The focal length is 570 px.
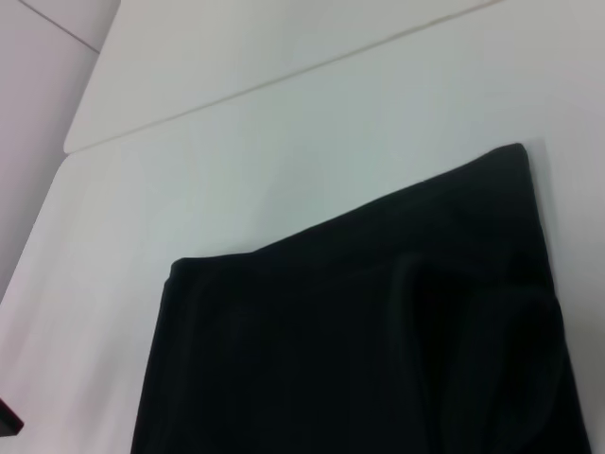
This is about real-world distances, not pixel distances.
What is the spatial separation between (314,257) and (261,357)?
0.068 m

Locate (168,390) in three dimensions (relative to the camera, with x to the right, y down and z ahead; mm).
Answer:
(-93, 109, 387)

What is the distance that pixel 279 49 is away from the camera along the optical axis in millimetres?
494

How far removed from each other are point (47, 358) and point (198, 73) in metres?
0.316

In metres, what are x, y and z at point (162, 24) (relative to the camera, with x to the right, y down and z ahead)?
(-0.178, -0.249, 0.703)

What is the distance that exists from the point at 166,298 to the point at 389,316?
0.200m

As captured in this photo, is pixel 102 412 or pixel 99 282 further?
pixel 99 282

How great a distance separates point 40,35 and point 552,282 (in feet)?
2.498

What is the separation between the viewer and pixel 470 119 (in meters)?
0.323

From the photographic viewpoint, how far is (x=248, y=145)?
467mm

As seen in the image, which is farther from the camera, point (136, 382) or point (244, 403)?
point (136, 382)

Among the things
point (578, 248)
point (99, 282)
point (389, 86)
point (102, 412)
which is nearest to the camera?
point (578, 248)

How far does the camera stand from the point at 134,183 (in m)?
0.581

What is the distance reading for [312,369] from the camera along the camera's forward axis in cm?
31.7

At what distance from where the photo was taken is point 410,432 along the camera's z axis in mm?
263

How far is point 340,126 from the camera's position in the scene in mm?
397

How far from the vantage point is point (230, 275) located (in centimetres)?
39.5

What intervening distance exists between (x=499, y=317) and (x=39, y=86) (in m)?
0.733

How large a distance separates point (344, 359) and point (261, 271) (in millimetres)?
99

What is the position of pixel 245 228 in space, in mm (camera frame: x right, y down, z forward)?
(-47, 0, 424)

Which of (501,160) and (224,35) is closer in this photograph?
(501,160)

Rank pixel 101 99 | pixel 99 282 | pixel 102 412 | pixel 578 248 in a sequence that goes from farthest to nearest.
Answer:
pixel 101 99, pixel 99 282, pixel 102 412, pixel 578 248

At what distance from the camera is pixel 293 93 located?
0.453 m
